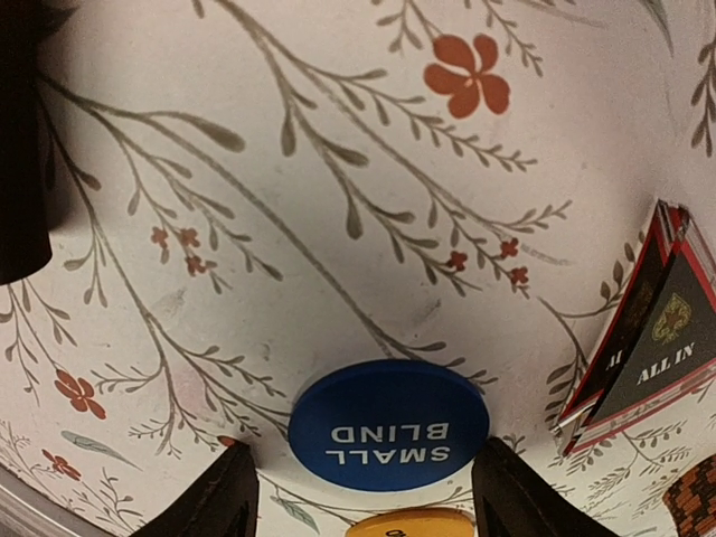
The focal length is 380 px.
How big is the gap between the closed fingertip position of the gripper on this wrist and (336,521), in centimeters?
4.1

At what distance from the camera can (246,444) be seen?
9.0cm

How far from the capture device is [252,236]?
6.4 cm

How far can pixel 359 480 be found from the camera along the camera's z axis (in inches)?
3.62

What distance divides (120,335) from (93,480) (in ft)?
0.303

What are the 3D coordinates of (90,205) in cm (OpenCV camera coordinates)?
(-5.2, -1.2, 6.1)

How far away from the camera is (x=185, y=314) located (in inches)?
2.83

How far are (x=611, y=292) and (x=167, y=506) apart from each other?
159 mm

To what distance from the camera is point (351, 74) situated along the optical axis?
53 mm

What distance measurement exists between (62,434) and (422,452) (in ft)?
0.395

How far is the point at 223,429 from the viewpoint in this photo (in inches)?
3.46

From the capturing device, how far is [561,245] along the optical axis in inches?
2.57

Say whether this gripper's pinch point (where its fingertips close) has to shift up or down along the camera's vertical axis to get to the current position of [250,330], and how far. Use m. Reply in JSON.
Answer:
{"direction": "up", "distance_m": 0.039}

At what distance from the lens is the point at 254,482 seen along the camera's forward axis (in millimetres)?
94

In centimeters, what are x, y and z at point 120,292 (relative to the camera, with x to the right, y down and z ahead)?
(-5.1, 0.6, 7.0)

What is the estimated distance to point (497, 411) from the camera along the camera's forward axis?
0.279 ft

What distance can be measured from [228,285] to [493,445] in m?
0.073

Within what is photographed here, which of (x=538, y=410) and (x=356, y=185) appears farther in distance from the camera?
(x=538, y=410)

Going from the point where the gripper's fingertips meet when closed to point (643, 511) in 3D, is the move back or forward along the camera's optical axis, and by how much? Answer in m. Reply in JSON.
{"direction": "forward", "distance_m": 0.039}

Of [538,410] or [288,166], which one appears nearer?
[288,166]

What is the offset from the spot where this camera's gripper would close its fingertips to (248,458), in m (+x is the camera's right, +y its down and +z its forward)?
(-0.031, -0.001, -0.002)

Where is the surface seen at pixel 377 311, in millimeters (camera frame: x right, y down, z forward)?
(3, 9, 71)

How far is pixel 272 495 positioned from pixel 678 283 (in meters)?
0.124

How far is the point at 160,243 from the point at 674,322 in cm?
11.0

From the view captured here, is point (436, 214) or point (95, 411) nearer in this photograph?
point (436, 214)
